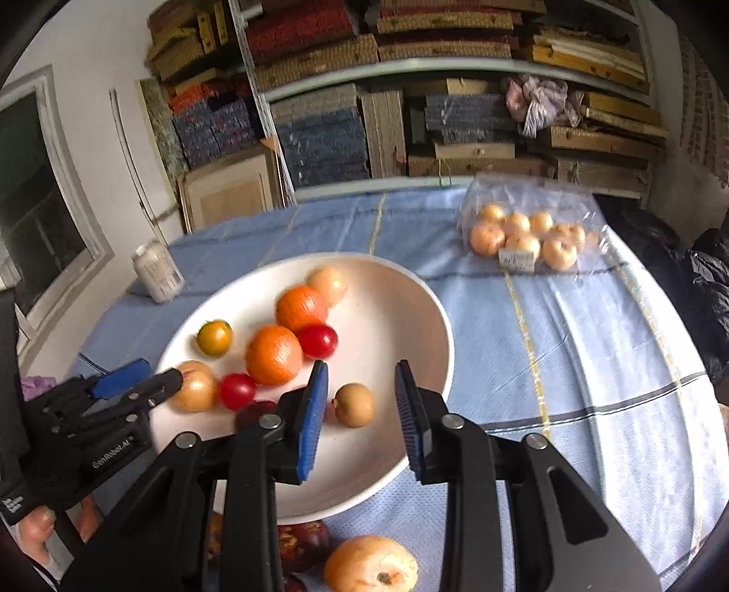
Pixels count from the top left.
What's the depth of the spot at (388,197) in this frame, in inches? Approx. 17.7 inches
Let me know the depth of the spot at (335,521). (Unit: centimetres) Approx. 13.3 centimetres
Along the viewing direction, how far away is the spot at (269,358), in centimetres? Approx. 18.8 centimetres
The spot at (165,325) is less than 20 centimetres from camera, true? No
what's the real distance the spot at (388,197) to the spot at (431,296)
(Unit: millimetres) Approx. 291 millimetres
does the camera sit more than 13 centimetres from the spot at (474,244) Yes
